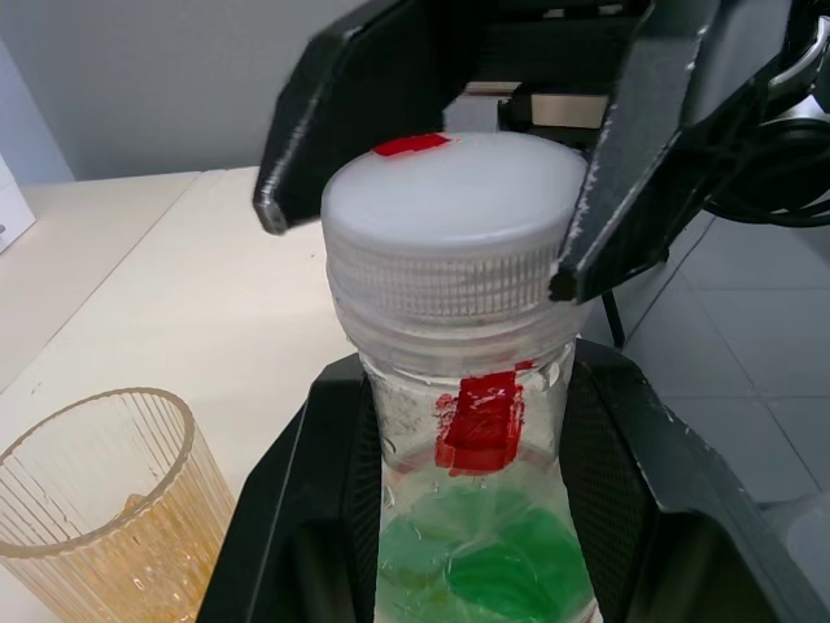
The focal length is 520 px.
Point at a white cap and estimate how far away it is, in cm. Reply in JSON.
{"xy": [445, 226], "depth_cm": 5.7}
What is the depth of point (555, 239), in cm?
5.9
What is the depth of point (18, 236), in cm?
54.8
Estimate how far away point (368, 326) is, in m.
0.065
